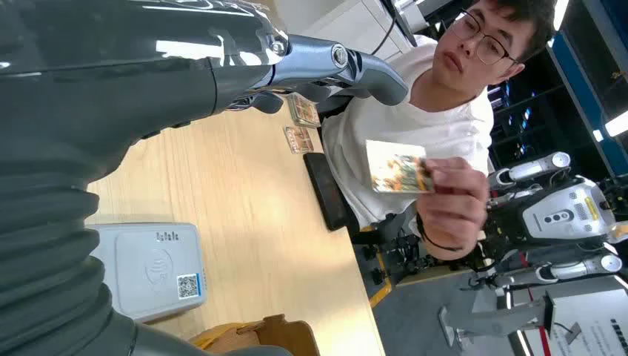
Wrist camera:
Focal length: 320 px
What's the z-distance of the spot at (603,205) from the camera, in feet? No need to be exact.
Answer:
5 feet
